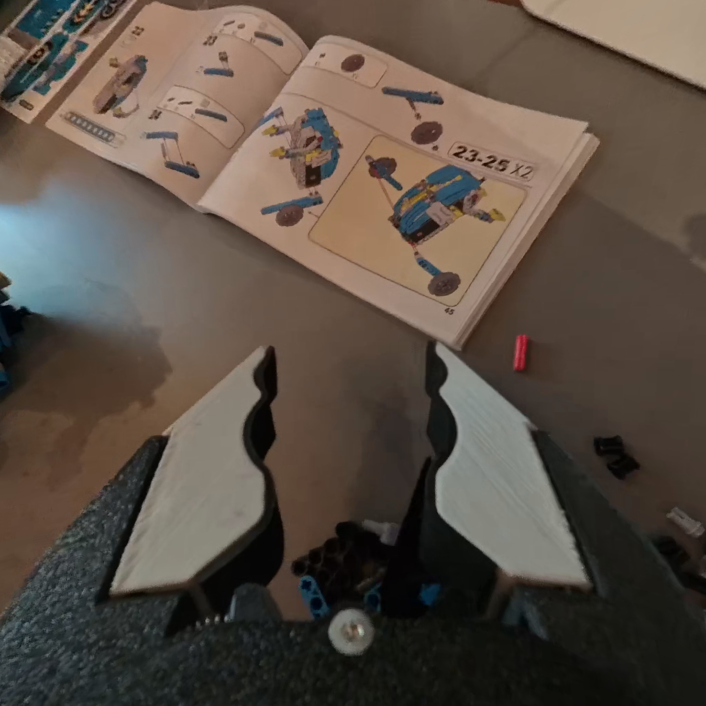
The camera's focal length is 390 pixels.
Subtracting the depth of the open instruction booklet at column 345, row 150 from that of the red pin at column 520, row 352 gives -0.06 m.
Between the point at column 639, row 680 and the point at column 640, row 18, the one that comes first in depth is the point at column 639, row 680.
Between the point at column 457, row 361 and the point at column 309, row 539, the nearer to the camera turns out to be the point at column 457, row 361.
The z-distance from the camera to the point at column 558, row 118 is 0.20 m.
